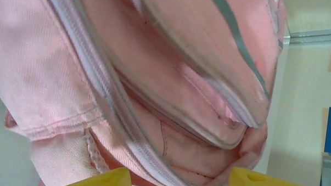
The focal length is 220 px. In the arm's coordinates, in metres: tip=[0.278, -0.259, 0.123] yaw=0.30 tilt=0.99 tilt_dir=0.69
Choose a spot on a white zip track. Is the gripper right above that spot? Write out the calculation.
White zip track: at (104, 99)
Where the gripper would land: (117, 157)
Offset right in the image ≈ -0.009 m
Offset up in the image ≈ 0.034 m
Image right, in the arm's axes = (cos(yaw), sin(yaw)) = (cos(0.30), sin(0.30)) = (0.955, 0.296)
Image up, in the arm's axes = (-sin(yaw), cos(yaw)) = (-0.296, 0.955)
Move = offset right · image right + offset up · image up = -0.009 · (0.955, 0.296) + 0.034 · (-0.296, 0.955) = (-0.019, 0.030) m
New position = tip + move = (0.278, -0.259) + (-0.019, 0.030) = (0.259, -0.229) m
Distance to move = √((-0.019)² + 0.030²) = 0.036 m
Lined up (within 0.02 m)? 0.036 ≥ 0.02, so no
